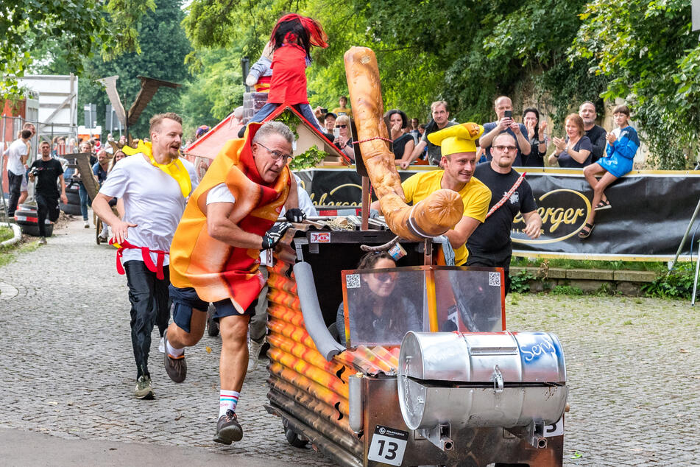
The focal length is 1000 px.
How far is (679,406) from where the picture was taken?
7.28m

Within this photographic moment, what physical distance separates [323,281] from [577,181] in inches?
304

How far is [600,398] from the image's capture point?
296 inches

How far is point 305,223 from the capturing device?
227 inches

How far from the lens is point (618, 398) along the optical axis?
7535mm

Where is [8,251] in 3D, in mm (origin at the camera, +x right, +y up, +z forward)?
(-6193, -327, 18078)

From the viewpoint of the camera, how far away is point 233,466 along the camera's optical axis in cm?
552

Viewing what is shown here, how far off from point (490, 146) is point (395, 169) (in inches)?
288

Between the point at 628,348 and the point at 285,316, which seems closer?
the point at 285,316

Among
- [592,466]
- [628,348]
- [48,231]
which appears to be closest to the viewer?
[592,466]

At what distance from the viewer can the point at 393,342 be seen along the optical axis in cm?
510

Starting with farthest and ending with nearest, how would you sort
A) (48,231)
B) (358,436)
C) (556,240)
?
1. (48,231)
2. (556,240)
3. (358,436)

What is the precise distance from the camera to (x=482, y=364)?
14.0ft

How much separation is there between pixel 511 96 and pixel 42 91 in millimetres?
16581

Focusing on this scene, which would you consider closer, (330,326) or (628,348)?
(330,326)

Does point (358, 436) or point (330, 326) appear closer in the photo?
point (358, 436)

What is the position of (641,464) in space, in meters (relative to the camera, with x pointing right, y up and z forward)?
(1.68, -1.33, 5.76)

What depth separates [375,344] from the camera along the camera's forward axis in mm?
5090

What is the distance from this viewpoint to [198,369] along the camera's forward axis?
8469 millimetres

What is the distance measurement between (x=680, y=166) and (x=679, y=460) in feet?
41.4

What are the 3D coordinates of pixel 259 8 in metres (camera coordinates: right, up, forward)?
(-2.81, 6.98, 30.94)

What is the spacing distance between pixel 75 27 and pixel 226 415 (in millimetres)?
7560

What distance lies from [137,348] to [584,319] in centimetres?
585
